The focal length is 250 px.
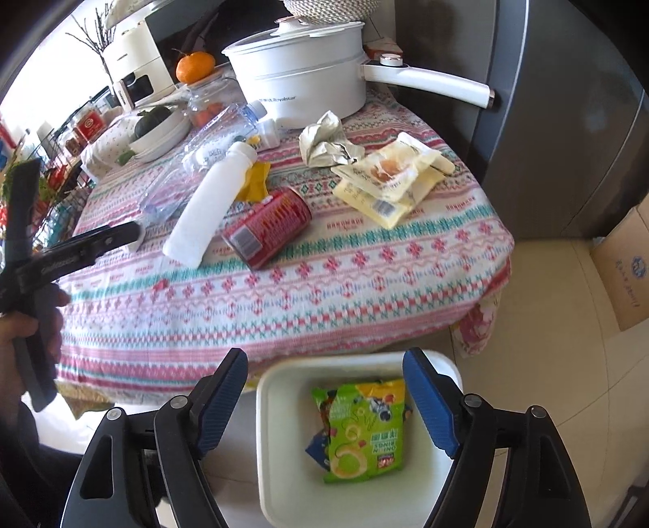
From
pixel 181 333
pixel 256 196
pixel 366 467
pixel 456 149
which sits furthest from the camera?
pixel 456 149

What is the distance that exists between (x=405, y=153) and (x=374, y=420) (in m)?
0.399

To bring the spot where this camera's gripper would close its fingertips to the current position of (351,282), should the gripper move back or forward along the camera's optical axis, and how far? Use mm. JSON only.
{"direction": "forward", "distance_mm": 106}

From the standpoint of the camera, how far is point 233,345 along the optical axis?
0.225 metres

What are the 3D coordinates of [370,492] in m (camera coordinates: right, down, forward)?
(0.068, 0.319, 0.283)

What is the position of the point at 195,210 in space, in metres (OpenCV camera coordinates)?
(-0.148, -0.085, 0.246)

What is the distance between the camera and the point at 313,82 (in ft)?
0.886

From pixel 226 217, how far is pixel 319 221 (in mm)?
129

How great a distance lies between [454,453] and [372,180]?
0.862 feet

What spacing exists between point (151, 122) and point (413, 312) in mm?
629

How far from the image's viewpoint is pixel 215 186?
254 mm

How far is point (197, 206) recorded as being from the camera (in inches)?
9.74

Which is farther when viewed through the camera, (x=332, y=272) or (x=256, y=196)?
(x=256, y=196)

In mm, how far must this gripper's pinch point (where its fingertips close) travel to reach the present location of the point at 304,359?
137

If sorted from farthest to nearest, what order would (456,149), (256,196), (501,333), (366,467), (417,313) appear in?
(501,333) → (456,149) → (366,467) → (256,196) → (417,313)

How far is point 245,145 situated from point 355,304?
230 millimetres

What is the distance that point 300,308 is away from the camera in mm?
231

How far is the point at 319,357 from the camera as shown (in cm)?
25.7

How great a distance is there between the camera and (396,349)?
25.7 centimetres

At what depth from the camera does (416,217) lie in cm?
25.5

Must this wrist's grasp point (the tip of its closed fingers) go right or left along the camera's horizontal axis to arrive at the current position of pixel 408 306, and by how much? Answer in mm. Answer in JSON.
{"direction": "right", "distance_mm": 72}

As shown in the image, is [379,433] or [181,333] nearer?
[181,333]

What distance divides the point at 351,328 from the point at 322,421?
10.79 inches

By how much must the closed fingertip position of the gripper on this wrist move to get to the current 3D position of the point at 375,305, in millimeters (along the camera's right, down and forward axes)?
(42, -19, 88)

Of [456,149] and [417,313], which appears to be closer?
[417,313]

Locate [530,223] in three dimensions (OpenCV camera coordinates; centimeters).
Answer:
(51.3, -15.6, 45.7)

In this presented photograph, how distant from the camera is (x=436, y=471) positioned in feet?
0.763
